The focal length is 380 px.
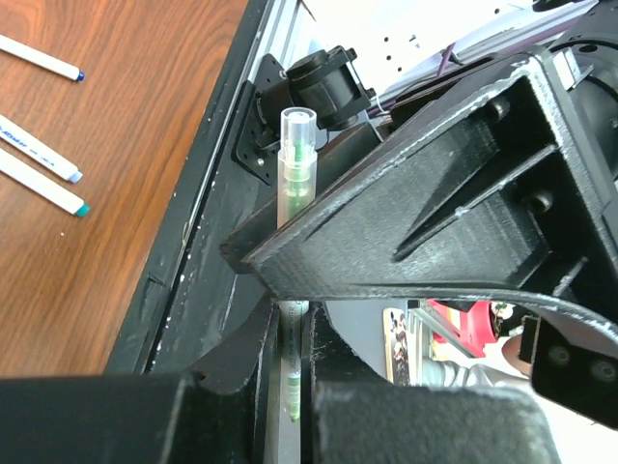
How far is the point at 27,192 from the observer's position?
272 mm

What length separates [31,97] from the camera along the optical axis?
0.29 m

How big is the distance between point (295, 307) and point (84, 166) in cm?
27.8

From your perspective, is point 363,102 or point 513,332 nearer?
point 363,102

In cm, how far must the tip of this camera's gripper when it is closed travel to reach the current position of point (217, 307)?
26.0

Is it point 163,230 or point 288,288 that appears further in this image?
point 163,230

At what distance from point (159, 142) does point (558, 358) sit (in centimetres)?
36.7

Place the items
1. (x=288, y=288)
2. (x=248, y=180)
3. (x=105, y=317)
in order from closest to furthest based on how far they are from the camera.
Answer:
(x=288, y=288) < (x=105, y=317) < (x=248, y=180)

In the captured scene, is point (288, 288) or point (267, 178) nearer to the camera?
point (288, 288)

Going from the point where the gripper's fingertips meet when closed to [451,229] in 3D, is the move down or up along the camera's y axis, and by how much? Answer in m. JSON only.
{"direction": "up", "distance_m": 0.026}

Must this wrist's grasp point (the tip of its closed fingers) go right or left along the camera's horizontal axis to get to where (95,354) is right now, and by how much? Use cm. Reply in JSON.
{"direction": "left", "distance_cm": 16.2}

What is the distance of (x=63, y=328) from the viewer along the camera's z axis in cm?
27.4

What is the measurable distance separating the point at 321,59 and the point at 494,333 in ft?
2.73

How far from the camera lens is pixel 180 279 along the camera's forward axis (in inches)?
14.14

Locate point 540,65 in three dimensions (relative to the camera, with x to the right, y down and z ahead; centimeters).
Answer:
(5.7, -4.3, 9.3)

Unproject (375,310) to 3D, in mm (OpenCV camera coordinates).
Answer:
(104, 131, 651)

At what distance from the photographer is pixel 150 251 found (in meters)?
0.34

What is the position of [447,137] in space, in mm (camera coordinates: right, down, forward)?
(36, -26, 101)

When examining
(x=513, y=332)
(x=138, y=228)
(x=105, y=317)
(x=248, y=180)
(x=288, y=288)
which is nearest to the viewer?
(x=288, y=288)

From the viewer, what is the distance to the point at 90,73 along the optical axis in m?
0.33

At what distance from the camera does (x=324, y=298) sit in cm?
9.5

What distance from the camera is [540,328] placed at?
172 mm

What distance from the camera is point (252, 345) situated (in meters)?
0.09

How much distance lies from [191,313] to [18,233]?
0.15m

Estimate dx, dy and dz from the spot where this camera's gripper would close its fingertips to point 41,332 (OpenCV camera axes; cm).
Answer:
(-18.5, 4.4, 11.4)

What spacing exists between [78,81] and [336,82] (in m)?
0.25
